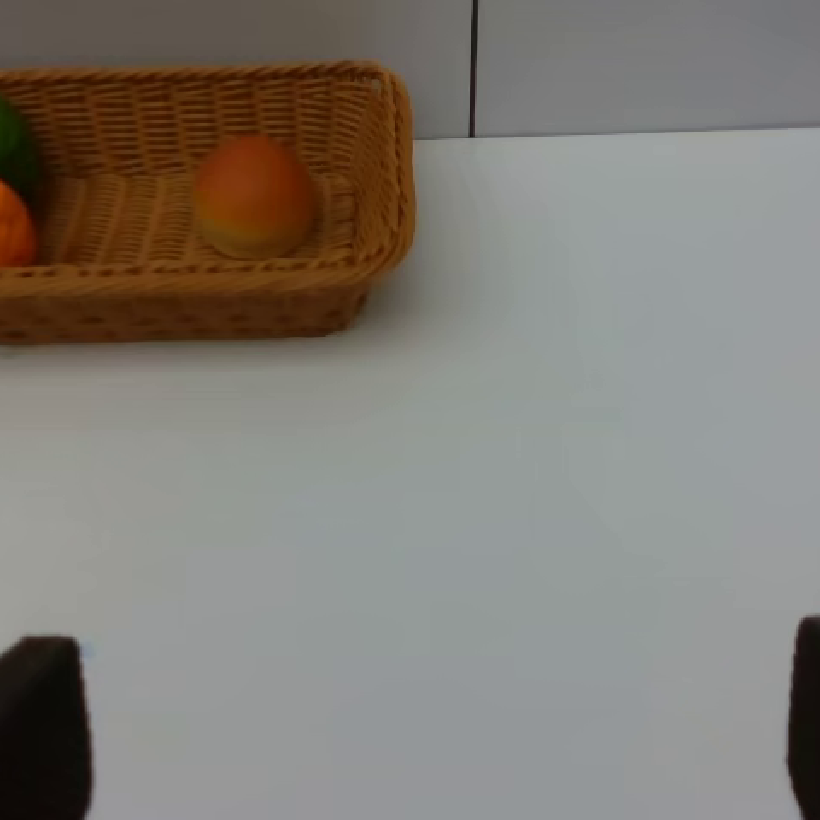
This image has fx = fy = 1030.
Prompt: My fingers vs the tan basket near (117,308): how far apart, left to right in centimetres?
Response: 14 to the left

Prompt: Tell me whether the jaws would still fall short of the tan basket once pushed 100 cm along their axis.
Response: no

